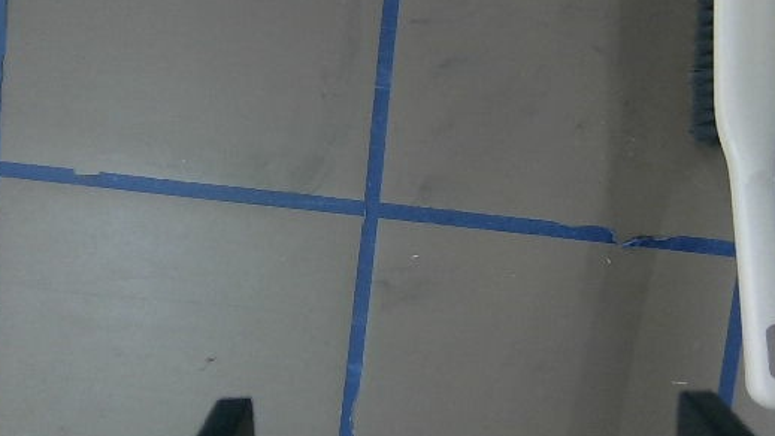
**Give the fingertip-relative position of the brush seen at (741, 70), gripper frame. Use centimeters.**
16.6 centimetres to the right, 8.6 centimetres up and 22.2 centimetres forward from the fingertips.

